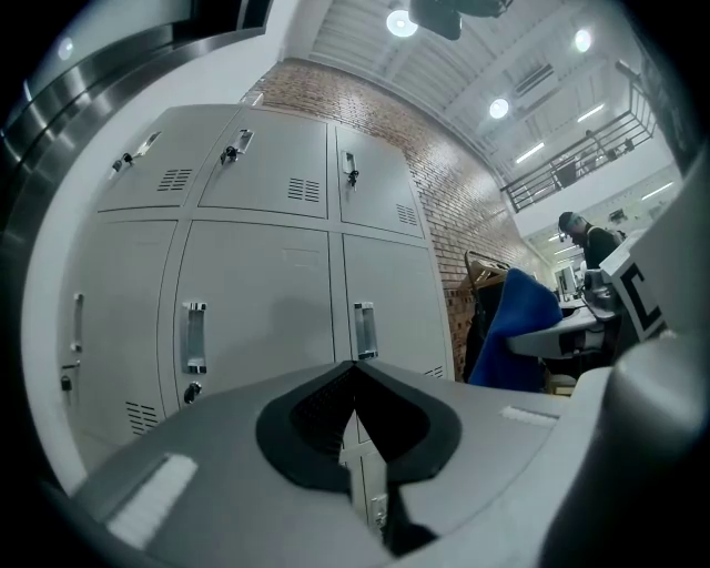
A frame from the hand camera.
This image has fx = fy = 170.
Compute the norm of the vector from the doors seen at <261, 298> to the surface at <463, 253>.
Answer:
1.667 meters
camera to the doors seen at <261, 298> distance pls
Answer:
0.252 meters
Estimate the distance between the camera and the surface at <463, 253>.
Answer:
1.403 meters
